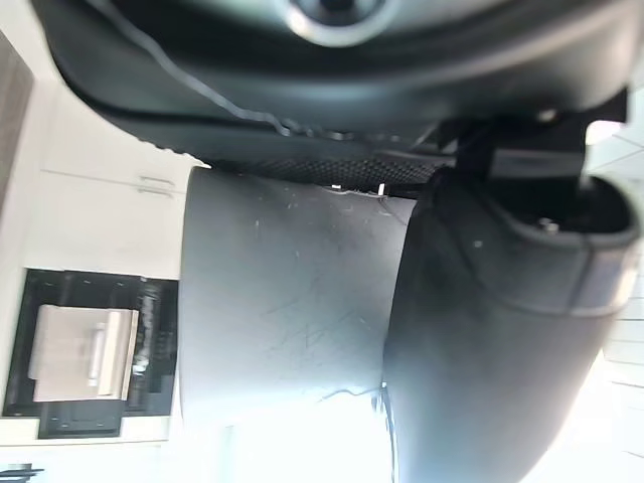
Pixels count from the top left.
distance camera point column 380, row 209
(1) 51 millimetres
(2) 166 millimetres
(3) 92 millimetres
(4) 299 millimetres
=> 3
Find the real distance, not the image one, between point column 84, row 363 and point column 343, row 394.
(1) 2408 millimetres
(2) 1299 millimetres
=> 2
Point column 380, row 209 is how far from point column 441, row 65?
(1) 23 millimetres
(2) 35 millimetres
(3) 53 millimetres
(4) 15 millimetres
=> 3
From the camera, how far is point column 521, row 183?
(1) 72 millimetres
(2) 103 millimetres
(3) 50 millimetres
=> 3
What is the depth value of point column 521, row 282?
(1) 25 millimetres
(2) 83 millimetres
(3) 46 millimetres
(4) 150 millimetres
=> 3
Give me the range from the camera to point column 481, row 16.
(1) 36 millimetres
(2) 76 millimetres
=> 1
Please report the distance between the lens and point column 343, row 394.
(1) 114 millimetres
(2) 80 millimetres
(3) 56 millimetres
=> 2
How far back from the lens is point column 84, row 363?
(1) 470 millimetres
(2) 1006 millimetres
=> 2
